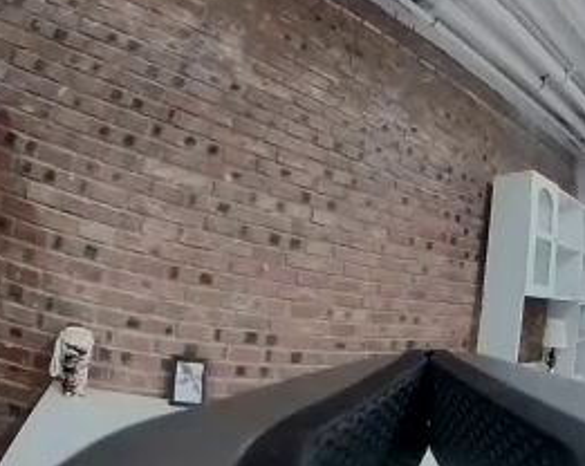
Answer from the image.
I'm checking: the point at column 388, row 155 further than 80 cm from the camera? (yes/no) Yes
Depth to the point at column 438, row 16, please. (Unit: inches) Approx. 50.9 in
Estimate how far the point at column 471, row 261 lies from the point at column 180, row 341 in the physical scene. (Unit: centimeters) Approx. 133.5 cm
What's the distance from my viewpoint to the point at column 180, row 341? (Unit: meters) Approx. 1.099 m
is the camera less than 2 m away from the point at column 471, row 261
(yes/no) Yes
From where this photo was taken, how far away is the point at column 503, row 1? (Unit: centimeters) Approx. 129.6 cm
